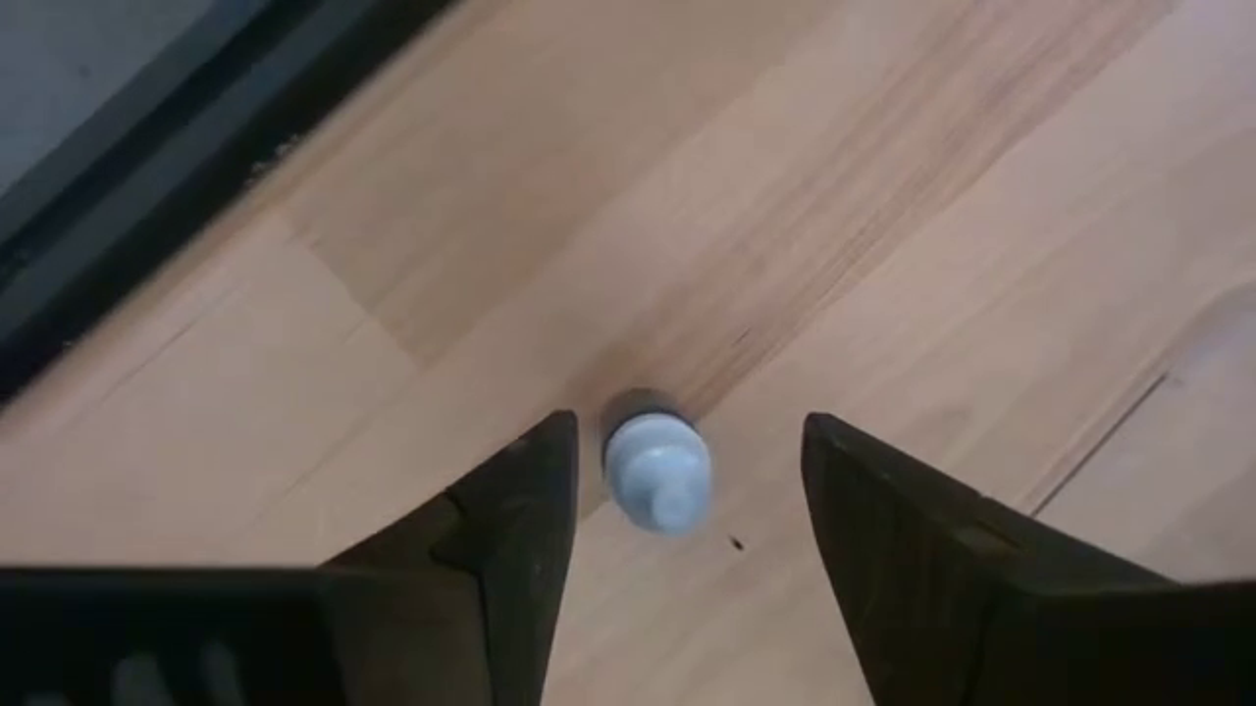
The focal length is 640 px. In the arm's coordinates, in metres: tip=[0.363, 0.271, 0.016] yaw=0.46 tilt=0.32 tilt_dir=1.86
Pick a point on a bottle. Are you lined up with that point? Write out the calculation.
Bottle: at (656, 453)
Going straight down, the gripper lands at: (692, 462)
Error right in the image ≈ -0.007 m
Error up in the image ≈ 0.002 m
Image right, in the arm's axes = (cos(yaw), sin(yaw)) = (cos(0.46), sin(0.46)) = (0.896, 0.444)
Image up, in the arm's axes = (-sin(yaw), cos(yaw)) = (-0.444, 0.896)
Move = error right × image right + error up × image up = -0.007 × (0.896, 0.444) + 0.002 × (-0.444, 0.896) = (-0.007, -0.001) m
Goal = tip + move = (0.363, 0.271) + (-0.007, -0.001) = (0.356, 0.270) m
Length of the move = √((-0.007)² + (-0.001)²) = 0.007 m
Lined up (within 0.02 m)? 0.007 < 0.02, so yes
